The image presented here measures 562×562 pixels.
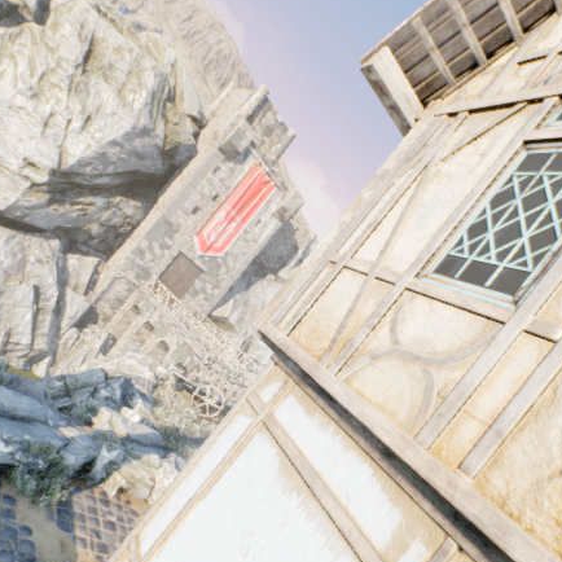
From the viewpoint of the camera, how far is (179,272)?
116 feet

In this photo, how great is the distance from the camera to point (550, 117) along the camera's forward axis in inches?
128

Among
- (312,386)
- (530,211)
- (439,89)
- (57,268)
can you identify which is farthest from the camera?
(57,268)

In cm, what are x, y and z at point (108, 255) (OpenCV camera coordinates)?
(-1365, -175, 3407)

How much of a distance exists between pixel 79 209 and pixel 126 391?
21.9 meters

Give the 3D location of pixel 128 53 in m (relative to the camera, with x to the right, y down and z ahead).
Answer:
(-9.93, -14.67, 29.97)

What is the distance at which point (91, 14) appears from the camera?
29.6 metres

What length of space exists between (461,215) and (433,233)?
9.9 inches

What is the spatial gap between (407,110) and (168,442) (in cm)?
860

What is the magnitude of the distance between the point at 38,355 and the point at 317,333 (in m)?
29.5

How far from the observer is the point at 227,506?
3.22 m

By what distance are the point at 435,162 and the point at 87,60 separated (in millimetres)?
30821

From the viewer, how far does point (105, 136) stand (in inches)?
1122

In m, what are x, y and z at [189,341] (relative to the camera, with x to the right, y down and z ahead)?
(-5.73, 3.95, 26.18)

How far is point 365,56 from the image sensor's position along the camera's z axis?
15.8ft

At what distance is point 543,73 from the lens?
3.86 metres

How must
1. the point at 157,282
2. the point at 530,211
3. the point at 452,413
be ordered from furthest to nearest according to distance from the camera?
the point at 157,282 > the point at 530,211 > the point at 452,413

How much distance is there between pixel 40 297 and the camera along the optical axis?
27.8 metres

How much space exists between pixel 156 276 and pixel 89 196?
706 centimetres

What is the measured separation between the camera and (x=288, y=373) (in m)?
3.73

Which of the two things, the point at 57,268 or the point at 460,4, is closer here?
the point at 460,4

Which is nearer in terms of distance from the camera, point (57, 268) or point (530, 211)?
point (530, 211)

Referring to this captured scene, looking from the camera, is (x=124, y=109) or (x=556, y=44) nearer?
(x=556, y=44)
